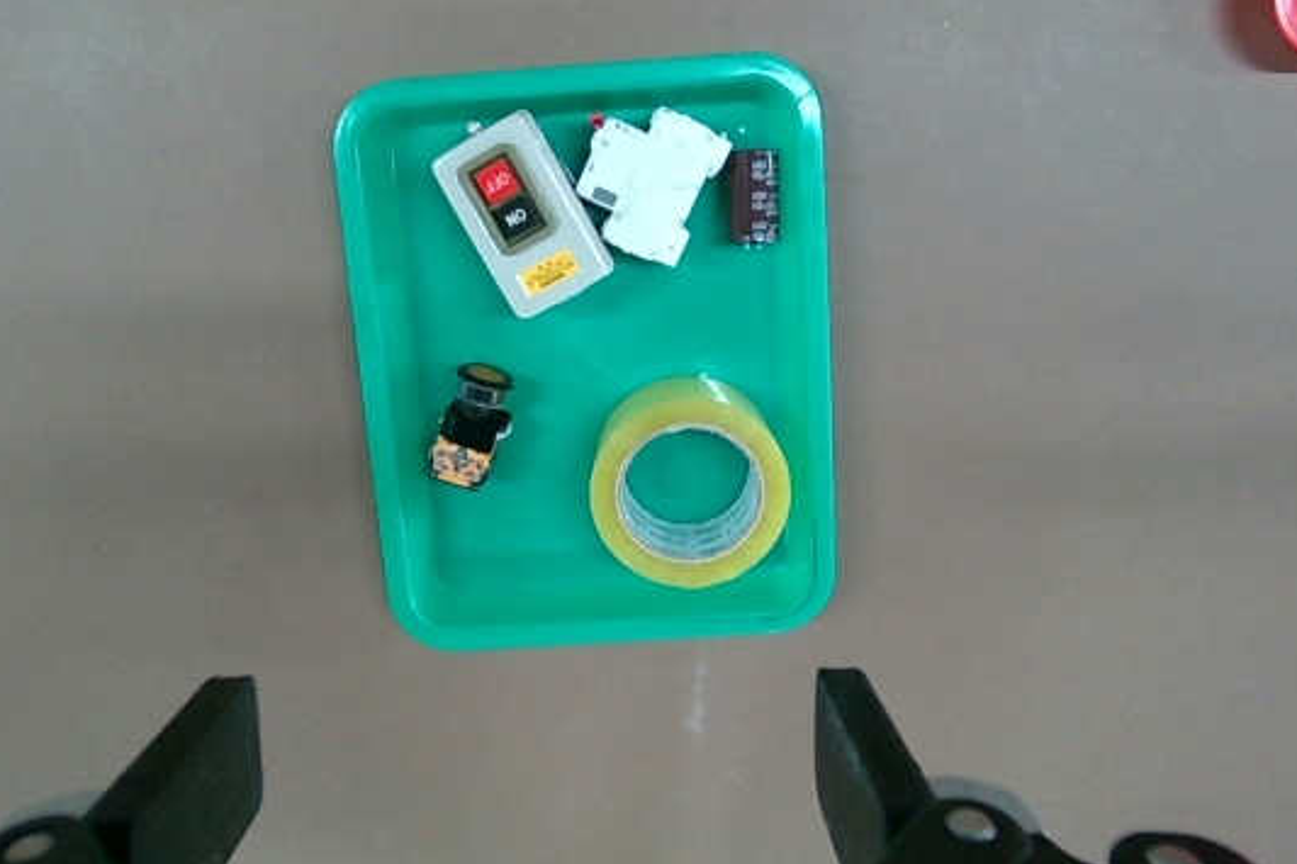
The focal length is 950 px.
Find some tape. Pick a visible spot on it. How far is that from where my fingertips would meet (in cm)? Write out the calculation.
Where the fingertips would meet: pixel (542, 691), depth ≈ 16.4 cm
Tape: pixel (709, 553), depth ≈ 53.2 cm
Ahead = object depth − fingertip depth = 53.2 − 16.4 = 36.8 cm
Right of the fingertips ≈ 7.1 cm
Down from the fingertips ≈ 6.1 cm
Distance = √(ahead² + right² + down²) = √(36.8² + 7.1² + 6.1²) = 38.0 cm
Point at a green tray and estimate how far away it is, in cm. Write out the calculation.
Pixel: (504, 565)
Edges: (573, 67), (610, 640)
Size in the image = √((610 − 573)² + (640 − 67)²) = 574 px
Real size ≈ 33.0 cm
Distance from the camera = focal length × real size / size in the image = 950 × 33.0 / 574 = 54.6 cm
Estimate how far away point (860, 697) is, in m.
0.137
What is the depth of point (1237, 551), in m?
0.571
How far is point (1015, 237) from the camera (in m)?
0.537
